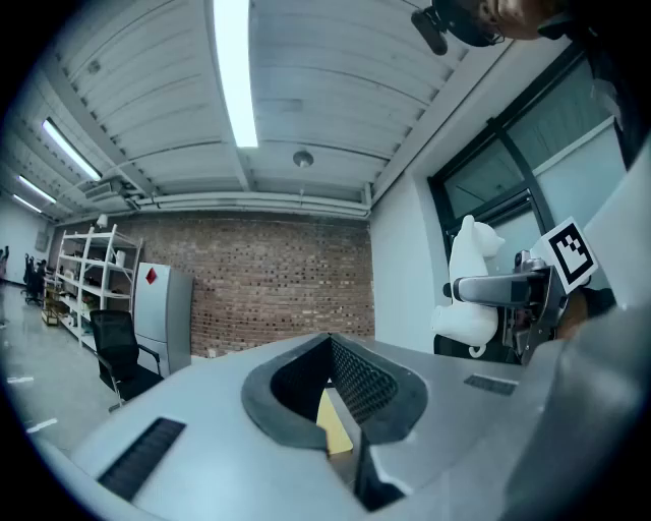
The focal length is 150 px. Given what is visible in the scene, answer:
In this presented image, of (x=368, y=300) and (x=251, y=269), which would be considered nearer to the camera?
(x=251, y=269)

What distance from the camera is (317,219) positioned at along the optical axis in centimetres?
227.6

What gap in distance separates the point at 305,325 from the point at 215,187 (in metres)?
2.40

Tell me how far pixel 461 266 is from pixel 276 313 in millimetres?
2006

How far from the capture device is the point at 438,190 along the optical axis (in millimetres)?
1433

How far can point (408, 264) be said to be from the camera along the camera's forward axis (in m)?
1.51

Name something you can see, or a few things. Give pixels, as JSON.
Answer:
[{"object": "soap dish", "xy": [471, 323]}]

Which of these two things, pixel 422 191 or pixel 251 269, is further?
pixel 251 269

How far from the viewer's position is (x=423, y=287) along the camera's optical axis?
1.27m

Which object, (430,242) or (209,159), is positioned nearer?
(430,242)

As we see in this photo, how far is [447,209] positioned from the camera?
4.544ft

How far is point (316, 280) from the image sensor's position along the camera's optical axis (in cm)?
206.5

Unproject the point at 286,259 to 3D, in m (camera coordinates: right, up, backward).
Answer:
(-0.553, -0.014, -2.040)

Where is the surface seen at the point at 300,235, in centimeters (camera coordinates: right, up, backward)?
(-37.9, 33.6, -215.9)

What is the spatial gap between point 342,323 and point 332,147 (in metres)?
2.19

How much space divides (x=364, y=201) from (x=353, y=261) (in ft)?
2.87

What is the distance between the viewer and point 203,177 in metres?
1.69

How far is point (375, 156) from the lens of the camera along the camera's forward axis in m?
1.57
